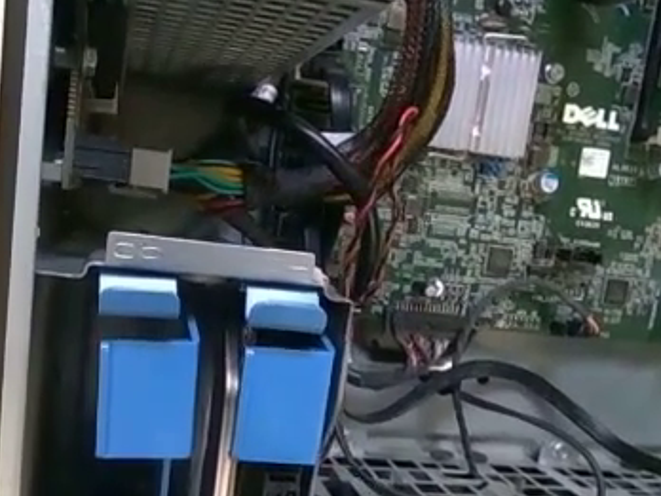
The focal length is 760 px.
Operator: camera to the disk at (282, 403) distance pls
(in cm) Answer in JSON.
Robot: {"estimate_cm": 16.2}
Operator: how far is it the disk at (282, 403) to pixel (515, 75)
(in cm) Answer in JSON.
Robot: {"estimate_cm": 20.0}
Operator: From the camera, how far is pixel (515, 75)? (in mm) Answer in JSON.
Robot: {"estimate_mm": 314}
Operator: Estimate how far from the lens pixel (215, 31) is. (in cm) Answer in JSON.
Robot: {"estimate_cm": 19.3}
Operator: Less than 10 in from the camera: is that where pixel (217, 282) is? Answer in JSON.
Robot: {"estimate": true}
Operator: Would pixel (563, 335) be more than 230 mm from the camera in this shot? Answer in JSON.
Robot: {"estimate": true}
